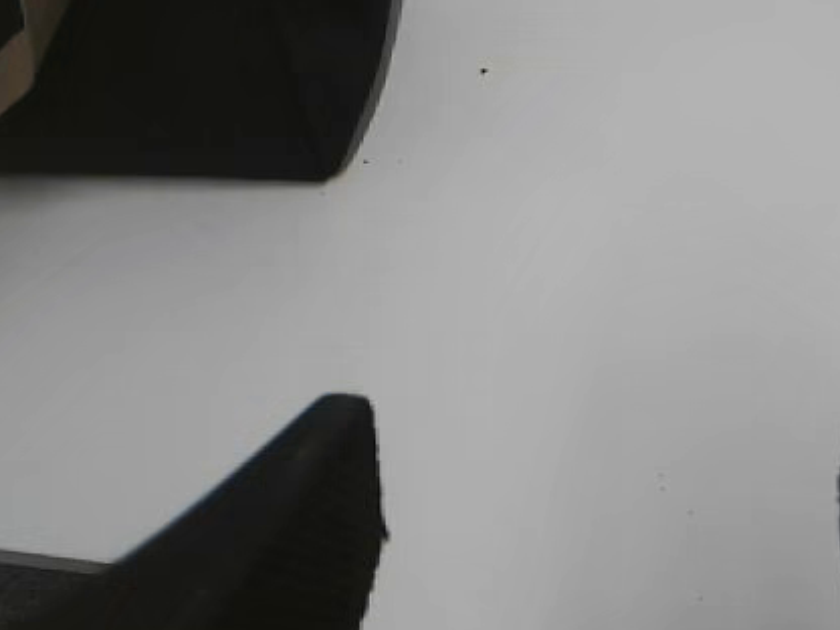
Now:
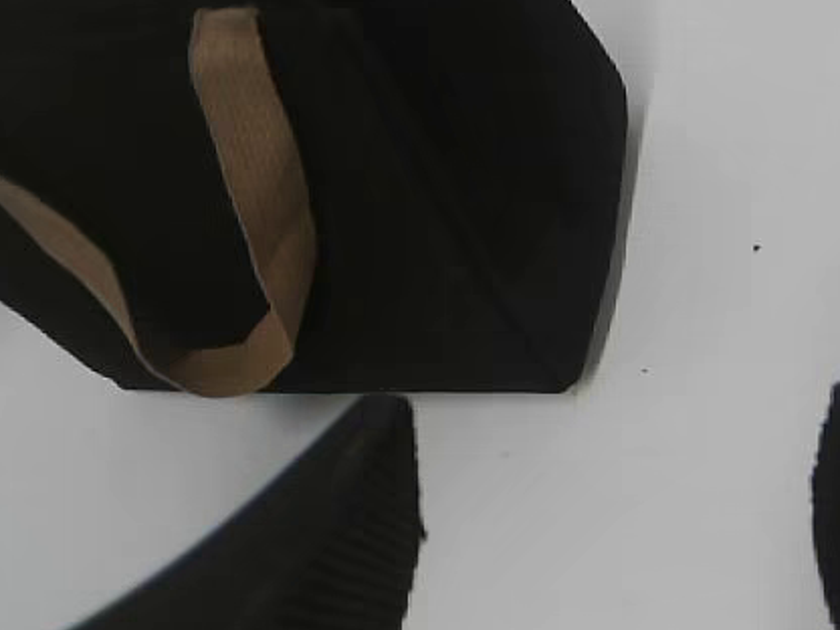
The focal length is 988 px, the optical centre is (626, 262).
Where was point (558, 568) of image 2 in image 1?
[293, 331]
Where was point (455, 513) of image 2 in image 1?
[180, 286]
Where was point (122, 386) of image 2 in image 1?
out of view
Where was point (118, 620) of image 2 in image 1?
on the gripper
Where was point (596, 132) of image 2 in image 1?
out of view
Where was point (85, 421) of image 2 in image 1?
out of view
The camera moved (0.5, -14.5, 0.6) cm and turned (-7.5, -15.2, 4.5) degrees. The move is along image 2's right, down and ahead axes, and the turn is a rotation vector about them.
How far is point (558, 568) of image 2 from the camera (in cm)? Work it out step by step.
Same point in image 1: (293, 331)
Lens distortion: small
With the camera's turn undone = (293, 331) rotated by (7.5, 15.2, -4.5) degrees = (568, 215)
Parallax in y = 215 - 568 = -353 px
Pixels from centre = 215 - 262 = -47 px
Depth = (focal length * move down - pixels from centre * move ahead) / parallax = (988 * (-14.5) - (-47) * 0.6) / (-353) = (-14326 - (-28.2)) / (-353) = -14297.8 / (-353) = 40.5 cm
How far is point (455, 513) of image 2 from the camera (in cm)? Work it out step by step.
Same point in image 1: (180, 286)
Lens distortion: small
With the camera's turn undone = (180, 286) rotated by (7.5, 15.2, -4.5) degrees = (465, 181)
Parallax in y = 181 - 513 = -332 px
Pixels from centre = 181 - 262 = -81 px
Depth = (focal length * move down - pixels from centre * move ahead) / parallax = (988 * (-14.5) - (-81) * 0.6) / (-332) = (-14326 - (-48.6)) / (-332) = -14277.4 / (-332) = 43.0 cm
